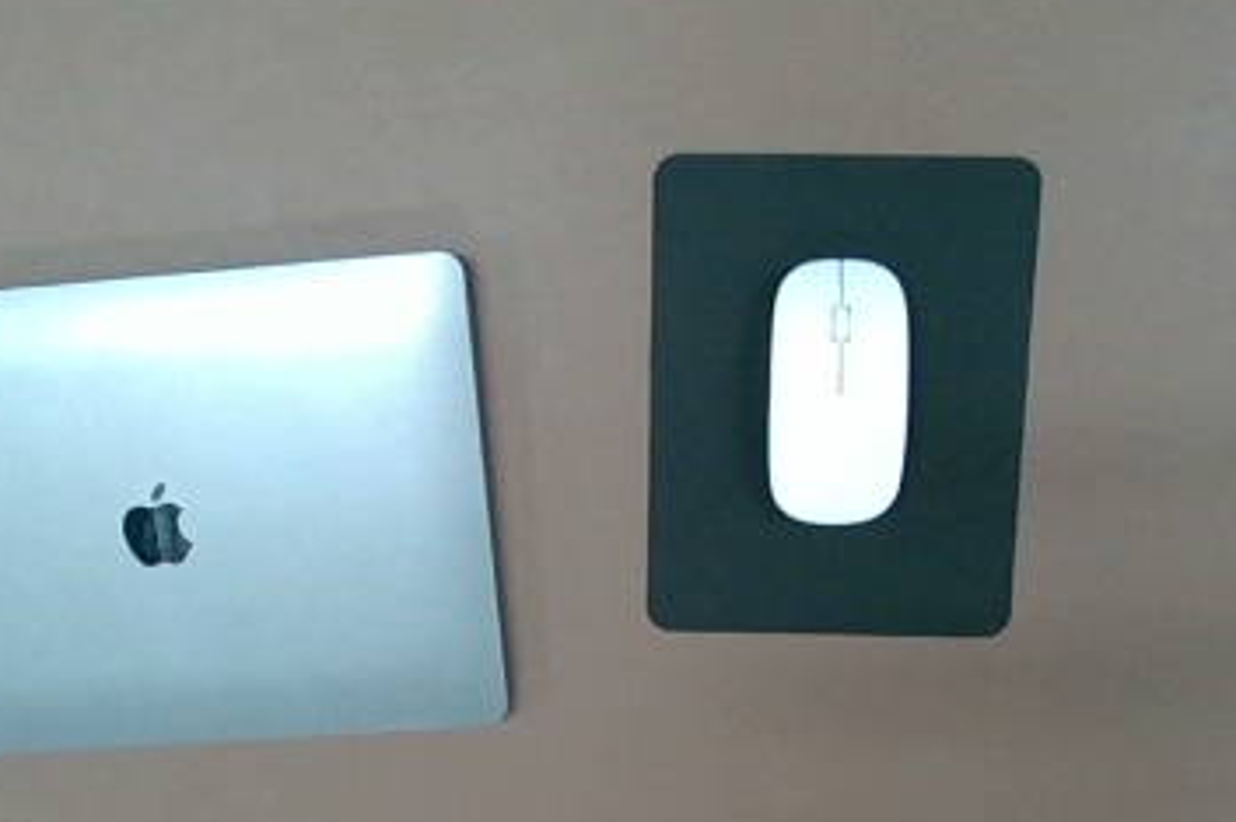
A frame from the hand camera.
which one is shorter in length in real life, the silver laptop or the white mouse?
The white mouse.
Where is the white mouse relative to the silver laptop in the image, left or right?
Right.
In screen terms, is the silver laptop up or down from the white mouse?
Down.
